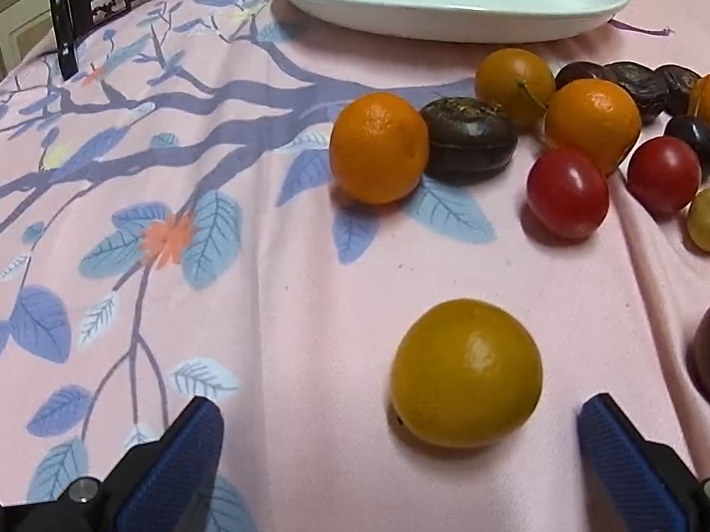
Q: For my lab report, what is the width of the orange at (380, 139)? In millimetres, please. Answer in a sentence.
A: To fit around the orange at (380, 139), the fingers should spread 34 mm.
Q: Guess how far the orange at (380, 139) is from the lens. In millimetres, please. Answer in a sentence.
A: In this image, the depth of the orange at (380, 139) is roughly 135 mm.
